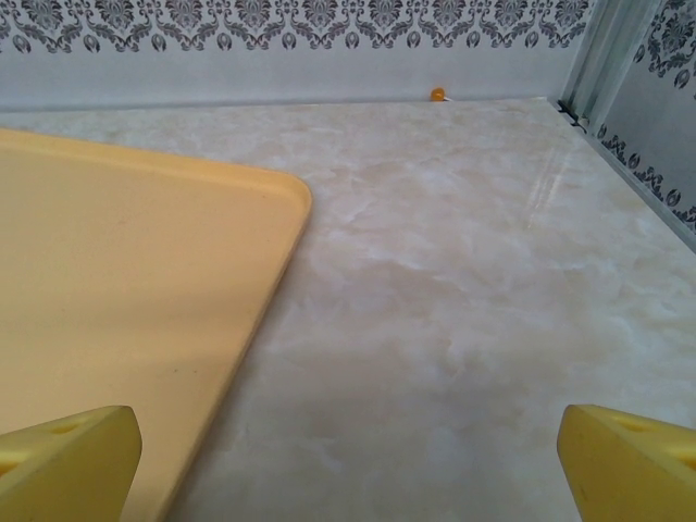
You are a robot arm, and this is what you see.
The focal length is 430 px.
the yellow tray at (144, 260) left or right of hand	Left.
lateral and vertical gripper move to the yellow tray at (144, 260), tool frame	117 millimeters to the left, then 32 millimeters down.
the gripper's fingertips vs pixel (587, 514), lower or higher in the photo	Higher.
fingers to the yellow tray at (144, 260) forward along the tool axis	154 millimeters.
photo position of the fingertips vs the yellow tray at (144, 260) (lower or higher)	Lower.
